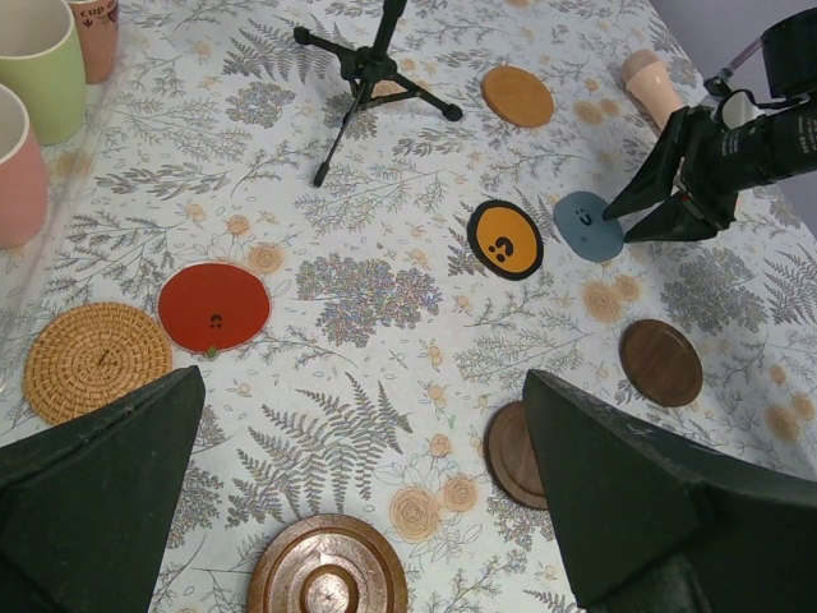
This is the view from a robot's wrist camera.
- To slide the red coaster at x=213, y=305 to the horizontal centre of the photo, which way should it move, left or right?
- Right.
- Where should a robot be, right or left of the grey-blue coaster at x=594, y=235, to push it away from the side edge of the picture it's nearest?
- Right.
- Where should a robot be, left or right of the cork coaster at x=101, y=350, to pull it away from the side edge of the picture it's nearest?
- Right.
